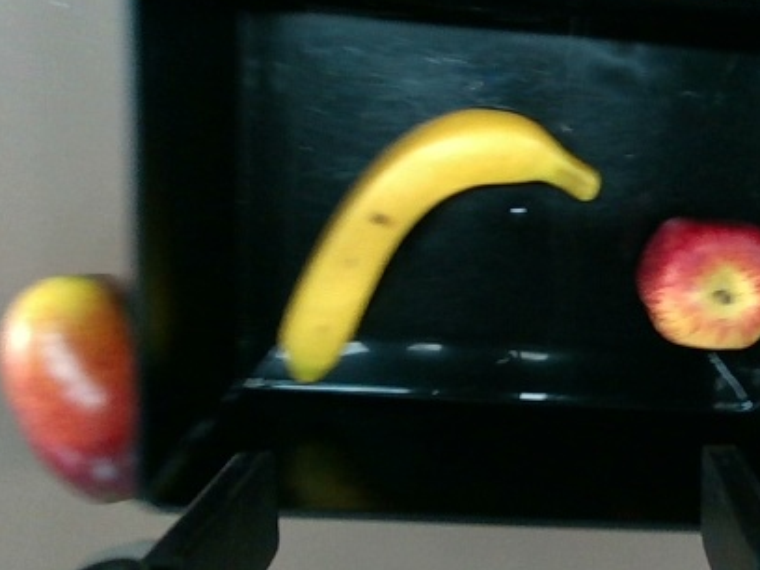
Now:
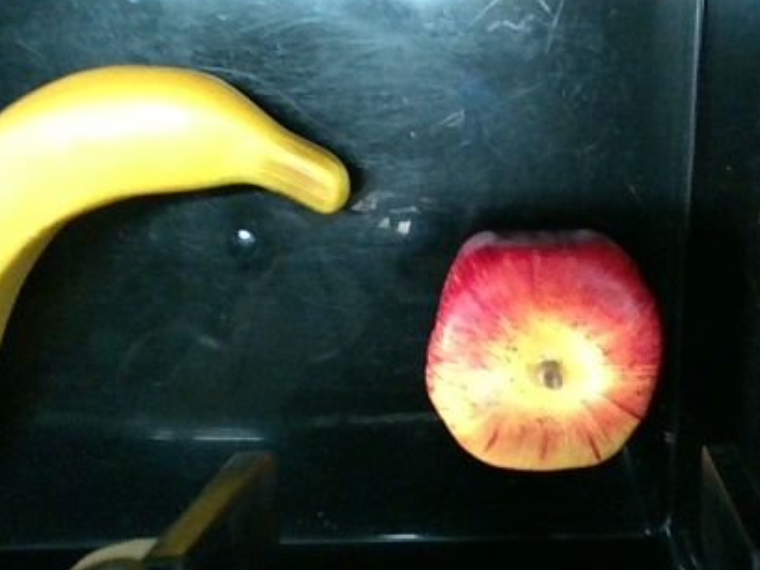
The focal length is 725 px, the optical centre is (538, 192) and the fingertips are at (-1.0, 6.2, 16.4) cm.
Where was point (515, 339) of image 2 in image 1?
[708, 276]
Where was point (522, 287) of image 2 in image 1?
[714, 248]
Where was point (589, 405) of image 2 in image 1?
[745, 314]
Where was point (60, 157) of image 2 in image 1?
[455, 162]
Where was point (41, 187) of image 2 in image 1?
[442, 178]
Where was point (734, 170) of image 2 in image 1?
out of view
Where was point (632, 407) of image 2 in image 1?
out of view
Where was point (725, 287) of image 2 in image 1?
out of view
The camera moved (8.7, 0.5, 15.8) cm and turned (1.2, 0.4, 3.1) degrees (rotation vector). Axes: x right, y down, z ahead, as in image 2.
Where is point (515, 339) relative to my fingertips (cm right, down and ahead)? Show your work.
Match in image 1: (708, 276)
Lens distortion: small
Corrected for the turn = (708, 276) rotated by (-1.2, -0.4, -3.1) degrees = (708, 282)
Shift in x = 708 - 515 = 193 px
Pixels from centre = 708 - 538 = 170 px
Depth = (focal length * move right - pixels from centre * move ahead) / shift = (725 * 8.7 - 170 * 15.8) / 193 = (6307.5 - 2686) / 193 = 3621.5 / 193 = 18.8 cm
Right of the camera = (x - centre x) * depth / focal length = (515 - 538) * 18.8 / 725 = -0.6 cm
Down from the camera = (y - centre y) * depth / focal length = (339 - 192) * 18.8 / 725 = 3.8 cm
From the fingertips = (right, down, depth) - fingertips = (-0.6, 3.8, 18.8) - (-1.0, 6.2, 16.4) = (0.4, -2.4, 2.4) cm
Is that point where the fingertips would close? no
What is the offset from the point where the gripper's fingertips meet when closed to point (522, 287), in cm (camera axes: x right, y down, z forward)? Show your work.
Match in image 1: (714, 248)
Lens distortion: small
Corrected for the turn = (714, 248) rotated by (-1.2, -0.4, -3.1) degrees = (712, 254)
Shift in x = 712 - 522 = 190 px
Pixels from centre = 712 - 538 = 174 px
Depth = (focal length * move right - pixels from centre * move ahead) / shift = (725 * 8.7 - 174 * 15.8) / 190 = (6307.5 - 2749.2) / 190 = 3558.3 / 190 = 18.7 cm
Right of the camera = (x - centre x) * depth / focal length = (522 - 538) * 18.7 / 725 = -0.4 cm
Down from the camera = (y - centre y) * depth / focal length = (287 - 192) * 18.7 / 725 = 2.5 cm
From the fingertips = (right, down, depth) - fingertips = (-0.4, 2.5, 18.7) - (-1.0, 6.2, 16.4) = (0.6, -3.7, 2.3) cm
Is that point where the fingertips would close? no
